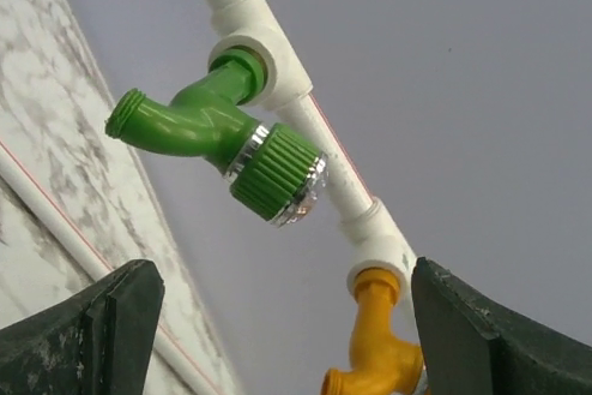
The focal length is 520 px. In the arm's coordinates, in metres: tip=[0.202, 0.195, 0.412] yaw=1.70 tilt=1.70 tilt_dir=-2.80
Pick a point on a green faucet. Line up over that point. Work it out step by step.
Green faucet: pixel (272, 166)
Where the gripper would land: left of the picture
Gap right in the picture ~ 0.000 m
Gap up in the picture ~ 0.061 m
Picture right, in the arm's axes = (cos(yaw), sin(yaw)) = (cos(1.70), sin(1.70)) = (-0.129, 0.992)
Picture up, in the arm's axes = (-sin(yaw), cos(yaw)) = (-0.992, -0.129)
Move = gap right * picture right + gap up * picture up = 0.000 * (-0.129, 0.992) + 0.061 * (-0.992, -0.129) = (-0.061, -0.008) m
New position = tip + move = (0.202, 0.195) + (-0.061, -0.008) = (0.141, 0.187) m
Length of the move = sqrt((-0.061)**2 + (-0.008)**2) = 0.062 m
Lined up to begin with (within 0.02 m)? 0.062 >= 0.02, so no
